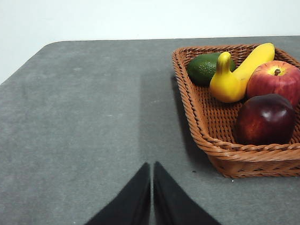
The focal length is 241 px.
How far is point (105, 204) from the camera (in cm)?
24.2
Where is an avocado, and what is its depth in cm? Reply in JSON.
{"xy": [208, 67], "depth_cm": 40.3}
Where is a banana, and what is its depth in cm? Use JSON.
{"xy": [255, 59], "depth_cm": 39.3}
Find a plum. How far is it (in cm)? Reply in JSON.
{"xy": [265, 119], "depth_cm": 25.6}
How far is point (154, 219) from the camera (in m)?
0.228
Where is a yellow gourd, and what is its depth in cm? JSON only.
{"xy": [226, 81], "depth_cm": 32.2}
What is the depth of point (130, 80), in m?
0.483
